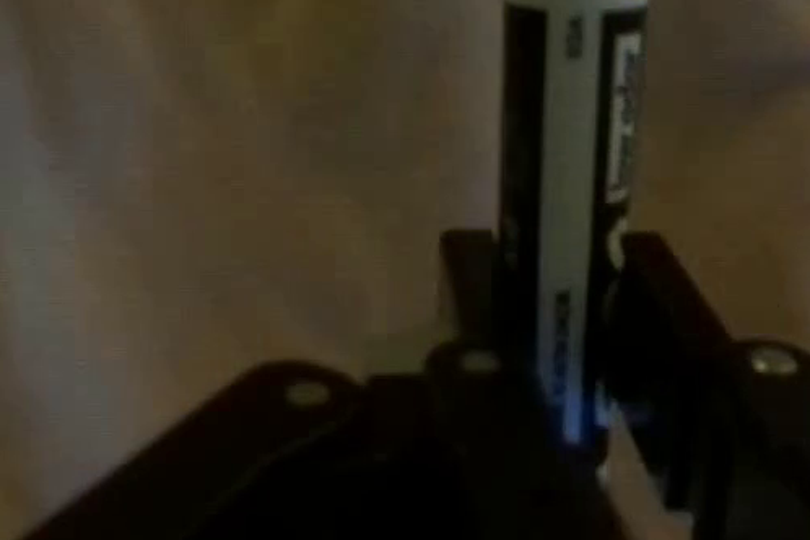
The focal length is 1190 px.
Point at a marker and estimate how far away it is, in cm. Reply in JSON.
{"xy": [579, 74], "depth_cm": 13.9}
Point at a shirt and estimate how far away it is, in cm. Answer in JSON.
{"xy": [205, 74], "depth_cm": 20.7}
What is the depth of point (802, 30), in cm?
18.5
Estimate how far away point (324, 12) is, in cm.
19.9
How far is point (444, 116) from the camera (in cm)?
19.8
